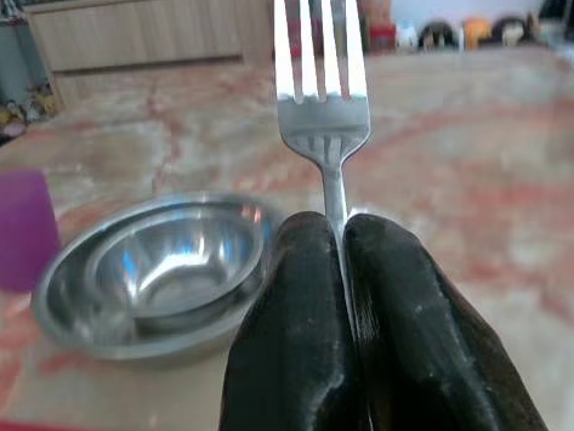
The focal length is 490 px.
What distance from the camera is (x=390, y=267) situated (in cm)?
7.2

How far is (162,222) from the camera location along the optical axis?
374 mm

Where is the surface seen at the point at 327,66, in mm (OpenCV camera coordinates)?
(11, -41, 132)

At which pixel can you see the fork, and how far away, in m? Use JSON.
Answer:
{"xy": [324, 122], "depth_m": 0.125}

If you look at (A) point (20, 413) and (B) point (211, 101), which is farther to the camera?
(B) point (211, 101)

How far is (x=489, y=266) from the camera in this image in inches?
14.70

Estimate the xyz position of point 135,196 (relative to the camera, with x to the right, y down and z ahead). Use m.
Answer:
(-0.168, -0.021, 0.538)

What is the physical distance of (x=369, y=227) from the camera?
8.5cm

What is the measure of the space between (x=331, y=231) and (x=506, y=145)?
1.820ft

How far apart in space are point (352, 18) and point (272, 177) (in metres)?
0.40

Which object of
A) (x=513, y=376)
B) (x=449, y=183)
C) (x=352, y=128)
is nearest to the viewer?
(x=513, y=376)

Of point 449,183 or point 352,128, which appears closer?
point 352,128

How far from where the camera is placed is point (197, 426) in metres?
0.27

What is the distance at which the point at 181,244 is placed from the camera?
374 millimetres

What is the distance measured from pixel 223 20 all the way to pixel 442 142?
710 mm

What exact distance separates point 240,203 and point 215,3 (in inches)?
34.16

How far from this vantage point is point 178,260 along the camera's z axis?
1.223ft

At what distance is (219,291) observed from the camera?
0.30 metres
